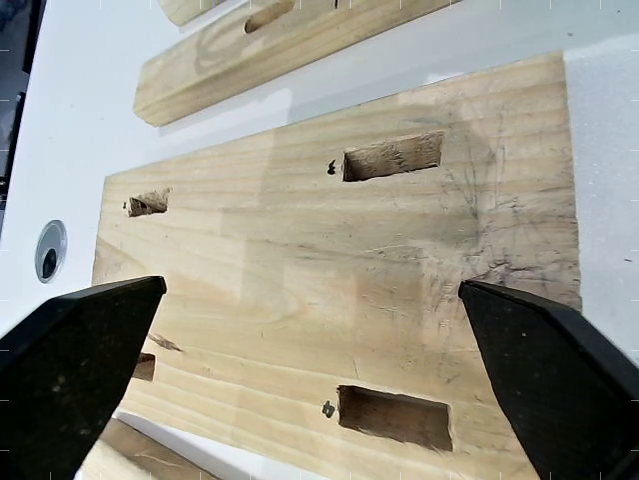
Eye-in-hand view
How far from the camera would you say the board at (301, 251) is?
Close to 120 millimetres.
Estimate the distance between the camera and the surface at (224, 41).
Estimated at 163 millimetres.
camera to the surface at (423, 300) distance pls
Maybe 99 millimetres.
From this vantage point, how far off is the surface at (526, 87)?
Approximately 92 millimetres.
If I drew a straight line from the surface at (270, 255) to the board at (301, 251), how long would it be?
Best guess: 15 millimetres.
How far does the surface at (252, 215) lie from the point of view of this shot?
Close to 134 millimetres.
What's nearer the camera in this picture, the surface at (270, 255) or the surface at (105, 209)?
Should be the surface at (270, 255).
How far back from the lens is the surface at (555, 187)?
The surface at (555, 187) sits about 87 millimetres away.
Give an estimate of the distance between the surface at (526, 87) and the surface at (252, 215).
107 millimetres
